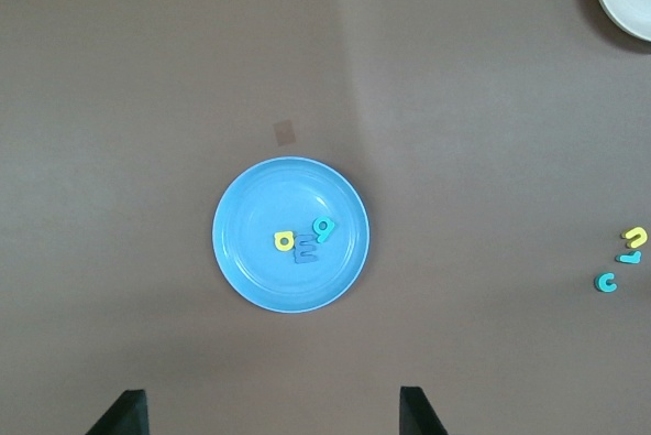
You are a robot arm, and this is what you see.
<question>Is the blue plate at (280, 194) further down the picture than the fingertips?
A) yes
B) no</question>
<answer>B</answer>
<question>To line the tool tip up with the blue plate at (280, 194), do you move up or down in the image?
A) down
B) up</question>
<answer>B</answer>
